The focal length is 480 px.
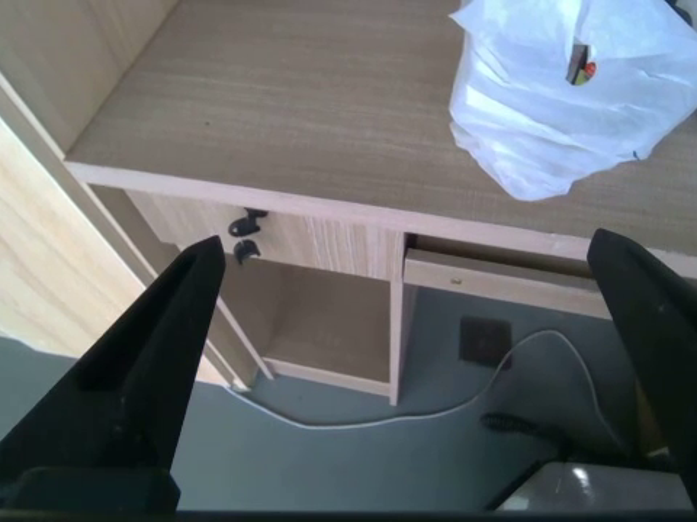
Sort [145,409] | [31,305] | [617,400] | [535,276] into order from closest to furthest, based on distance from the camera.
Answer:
1. [145,409]
2. [535,276]
3. [31,305]
4. [617,400]

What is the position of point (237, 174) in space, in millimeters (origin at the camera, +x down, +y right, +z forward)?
(-69, -89, 379)

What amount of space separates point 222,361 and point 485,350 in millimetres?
517

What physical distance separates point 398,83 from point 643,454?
0.822 m

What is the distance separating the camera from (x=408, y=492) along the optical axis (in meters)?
0.833

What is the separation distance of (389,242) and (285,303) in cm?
54.3

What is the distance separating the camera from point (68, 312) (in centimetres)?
71.2

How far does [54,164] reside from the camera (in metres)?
0.407

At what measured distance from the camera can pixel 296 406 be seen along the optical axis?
3.047ft

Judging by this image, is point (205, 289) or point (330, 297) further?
point (330, 297)

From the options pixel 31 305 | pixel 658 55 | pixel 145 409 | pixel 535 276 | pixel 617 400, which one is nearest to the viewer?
pixel 145 409

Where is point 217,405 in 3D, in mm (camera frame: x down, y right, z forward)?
(289, -264, 941)

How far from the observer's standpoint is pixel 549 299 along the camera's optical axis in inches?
17.69

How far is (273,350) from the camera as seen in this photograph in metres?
0.880

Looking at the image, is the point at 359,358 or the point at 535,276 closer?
the point at 535,276

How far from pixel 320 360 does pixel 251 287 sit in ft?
0.644

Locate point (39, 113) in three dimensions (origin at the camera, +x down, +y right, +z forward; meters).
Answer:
(-0.118, -0.246, 0.378)

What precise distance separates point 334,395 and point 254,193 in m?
0.647

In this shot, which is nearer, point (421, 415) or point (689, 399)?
point (689, 399)

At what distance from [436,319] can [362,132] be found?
66.5cm

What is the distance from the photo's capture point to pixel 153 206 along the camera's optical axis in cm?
46.1

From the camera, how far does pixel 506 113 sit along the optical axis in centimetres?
32.4

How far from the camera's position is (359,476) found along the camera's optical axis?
0.852m
